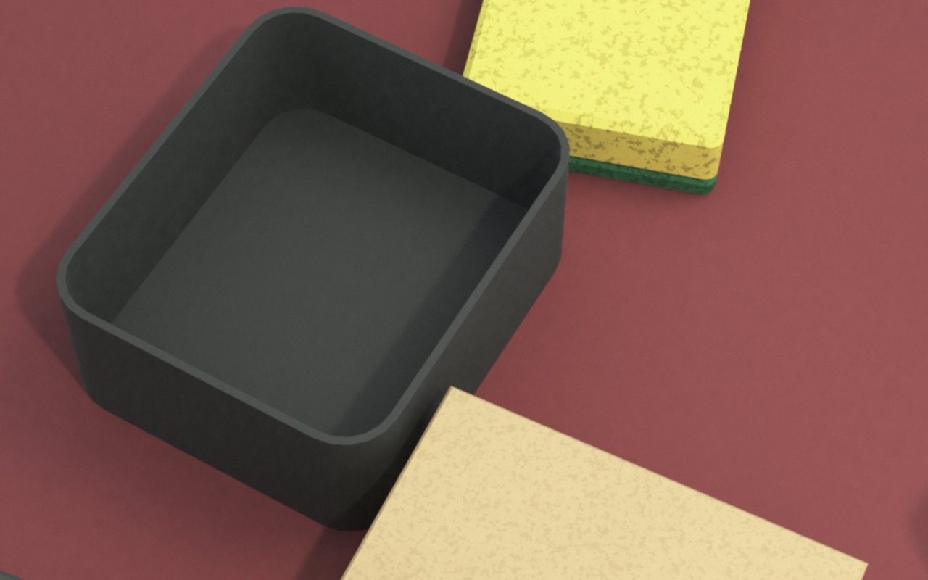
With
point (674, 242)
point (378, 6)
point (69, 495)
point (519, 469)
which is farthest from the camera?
point (378, 6)

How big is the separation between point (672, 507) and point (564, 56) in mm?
143

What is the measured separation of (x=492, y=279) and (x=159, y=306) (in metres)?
0.095

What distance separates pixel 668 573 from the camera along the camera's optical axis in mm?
491

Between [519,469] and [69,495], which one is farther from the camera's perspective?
[69,495]

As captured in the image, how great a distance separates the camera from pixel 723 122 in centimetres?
57.8

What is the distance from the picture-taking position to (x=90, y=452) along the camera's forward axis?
55.0 centimetres

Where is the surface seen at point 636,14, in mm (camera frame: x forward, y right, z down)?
(596, 46, -74)

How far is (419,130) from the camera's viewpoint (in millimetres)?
586

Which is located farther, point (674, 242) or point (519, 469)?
point (674, 242)

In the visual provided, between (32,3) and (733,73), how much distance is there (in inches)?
7.79

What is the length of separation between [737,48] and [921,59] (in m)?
0.061

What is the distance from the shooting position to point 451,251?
1.901 feet

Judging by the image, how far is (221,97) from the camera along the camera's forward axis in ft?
1.860

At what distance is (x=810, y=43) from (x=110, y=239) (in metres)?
0.206

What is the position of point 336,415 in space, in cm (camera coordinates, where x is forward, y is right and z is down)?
(55.3, -3.2, 3.1)

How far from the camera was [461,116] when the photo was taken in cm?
57.0

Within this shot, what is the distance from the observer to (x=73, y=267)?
532mm

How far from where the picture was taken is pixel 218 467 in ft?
1.793

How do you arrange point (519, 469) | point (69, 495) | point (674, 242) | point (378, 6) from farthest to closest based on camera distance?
point (378, 6)
point (674, 242)
point (69, 495)
point (519, 469)

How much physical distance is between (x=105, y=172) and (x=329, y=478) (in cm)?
12.6

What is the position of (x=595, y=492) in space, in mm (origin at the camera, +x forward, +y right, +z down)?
(501, 30, 46)
